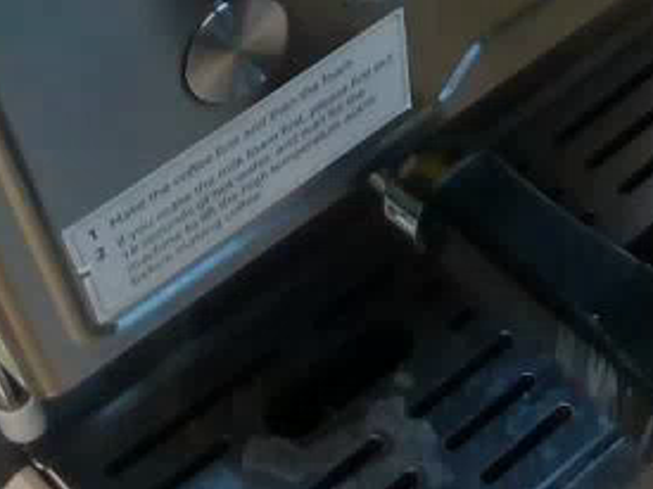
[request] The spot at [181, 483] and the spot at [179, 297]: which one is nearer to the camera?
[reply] The spot at [179, 297]
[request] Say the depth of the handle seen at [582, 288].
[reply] Approximately 11.1 inches
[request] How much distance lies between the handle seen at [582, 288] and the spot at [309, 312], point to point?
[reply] Approximately 7.3 inches
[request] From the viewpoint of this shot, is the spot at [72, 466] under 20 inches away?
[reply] Yep
